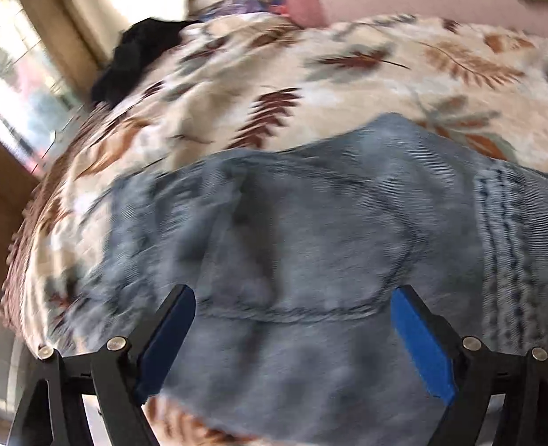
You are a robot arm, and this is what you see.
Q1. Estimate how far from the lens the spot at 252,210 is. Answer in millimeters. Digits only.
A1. 179

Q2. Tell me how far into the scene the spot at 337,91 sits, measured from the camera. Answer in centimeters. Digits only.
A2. 29.7

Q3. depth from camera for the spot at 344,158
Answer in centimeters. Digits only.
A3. 20.4

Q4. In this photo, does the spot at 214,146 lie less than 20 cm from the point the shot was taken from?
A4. no

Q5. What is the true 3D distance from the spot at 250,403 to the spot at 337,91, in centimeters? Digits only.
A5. 32.2

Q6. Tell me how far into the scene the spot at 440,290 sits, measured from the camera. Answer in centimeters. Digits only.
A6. 12.7

